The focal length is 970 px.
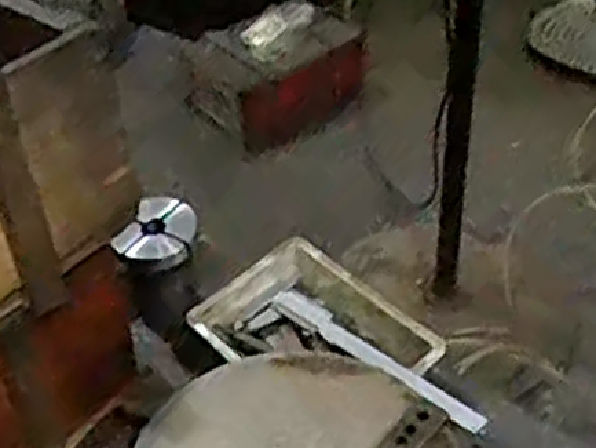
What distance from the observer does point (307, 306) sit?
0.808 metres

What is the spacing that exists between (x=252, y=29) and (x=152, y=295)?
1.504 m

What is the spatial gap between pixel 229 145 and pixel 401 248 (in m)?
0.703

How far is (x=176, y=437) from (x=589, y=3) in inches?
77.24

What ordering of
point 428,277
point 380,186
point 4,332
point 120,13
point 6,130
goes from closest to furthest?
point 6,130
point 4,332
point 428,277
point 380,186
point 120,13

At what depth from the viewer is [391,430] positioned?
1.834 ft

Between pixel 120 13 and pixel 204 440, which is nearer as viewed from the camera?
pixel 204 440

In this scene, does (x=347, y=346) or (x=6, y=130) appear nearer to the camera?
(x=6, y=130)

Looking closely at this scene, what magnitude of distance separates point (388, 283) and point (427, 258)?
10.8cm

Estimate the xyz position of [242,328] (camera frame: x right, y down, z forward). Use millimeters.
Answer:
(-45, 85, 801)

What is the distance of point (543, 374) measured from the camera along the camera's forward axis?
1575 millimetres

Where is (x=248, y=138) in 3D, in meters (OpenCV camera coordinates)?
(-0.118, -0.204, 2.324)

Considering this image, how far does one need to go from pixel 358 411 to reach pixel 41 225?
0.220m

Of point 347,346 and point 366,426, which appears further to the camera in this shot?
point 347,346

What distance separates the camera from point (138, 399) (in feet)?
2.487

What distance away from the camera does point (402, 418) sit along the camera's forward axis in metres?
0.565

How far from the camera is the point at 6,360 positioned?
2.040 feet

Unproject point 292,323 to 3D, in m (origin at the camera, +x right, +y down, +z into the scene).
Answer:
(-0.004, 0.080, 0.795)

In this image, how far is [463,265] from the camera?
5.825 ft

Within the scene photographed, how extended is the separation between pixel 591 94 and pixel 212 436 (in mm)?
1881

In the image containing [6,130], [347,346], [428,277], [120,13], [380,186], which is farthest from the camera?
[120,13]

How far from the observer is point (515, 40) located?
2.208 metres

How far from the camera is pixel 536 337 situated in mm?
1802
